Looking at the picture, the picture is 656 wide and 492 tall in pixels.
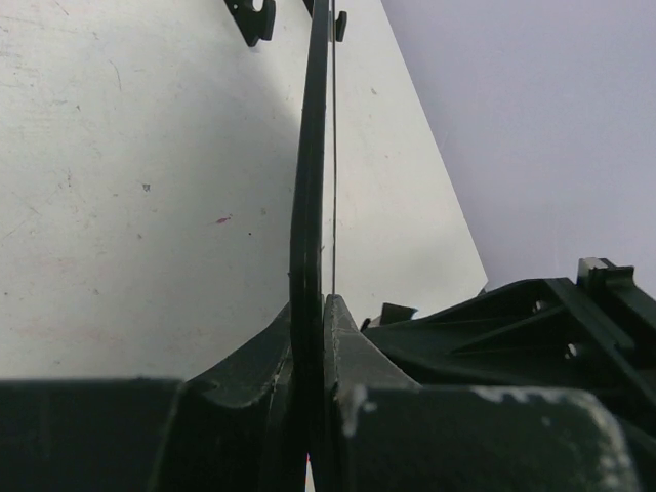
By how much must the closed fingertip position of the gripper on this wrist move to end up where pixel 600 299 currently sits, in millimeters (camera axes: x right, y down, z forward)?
(100, 1, 7)

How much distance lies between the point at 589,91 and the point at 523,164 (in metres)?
0.133

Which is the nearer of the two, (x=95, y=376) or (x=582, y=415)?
(x=582, y=415)

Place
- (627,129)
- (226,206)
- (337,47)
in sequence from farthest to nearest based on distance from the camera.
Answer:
(627,129)
(337,47)
(226,206)

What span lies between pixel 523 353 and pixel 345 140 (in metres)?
0.356

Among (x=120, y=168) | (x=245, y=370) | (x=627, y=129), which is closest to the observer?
(x=245, y=370)

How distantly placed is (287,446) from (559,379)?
0.323 feet

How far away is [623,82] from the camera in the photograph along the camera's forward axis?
0.607 m

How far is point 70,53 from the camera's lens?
0.240 metres

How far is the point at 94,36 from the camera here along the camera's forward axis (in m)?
0.257

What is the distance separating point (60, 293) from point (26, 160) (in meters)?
0.064

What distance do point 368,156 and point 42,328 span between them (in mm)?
383

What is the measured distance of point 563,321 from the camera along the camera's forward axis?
0.497ft

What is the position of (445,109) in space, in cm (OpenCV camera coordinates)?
(19.6, -22.8, 73.7)

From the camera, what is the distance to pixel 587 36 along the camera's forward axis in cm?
61.6

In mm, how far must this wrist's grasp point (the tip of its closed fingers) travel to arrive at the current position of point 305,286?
63

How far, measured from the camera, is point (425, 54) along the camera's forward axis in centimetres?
73.3

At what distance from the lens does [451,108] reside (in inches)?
28.80

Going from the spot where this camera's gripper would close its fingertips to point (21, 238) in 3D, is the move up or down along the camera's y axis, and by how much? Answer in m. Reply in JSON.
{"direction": "up", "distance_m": 0.022}

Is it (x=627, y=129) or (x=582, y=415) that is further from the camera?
(x=627, y=129)

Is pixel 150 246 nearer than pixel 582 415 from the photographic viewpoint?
No

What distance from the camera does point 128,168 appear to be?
0.248m

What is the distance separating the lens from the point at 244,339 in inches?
10.92

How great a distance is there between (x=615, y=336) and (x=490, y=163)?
639mm

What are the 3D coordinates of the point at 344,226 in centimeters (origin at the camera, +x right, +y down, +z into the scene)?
(1.6, -1.9, 41.7)

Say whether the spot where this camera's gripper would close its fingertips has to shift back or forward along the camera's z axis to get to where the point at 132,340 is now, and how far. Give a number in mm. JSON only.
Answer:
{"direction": "forward", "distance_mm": 71}

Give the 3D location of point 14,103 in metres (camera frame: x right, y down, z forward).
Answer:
(-0.147, -0.067, 0.209)
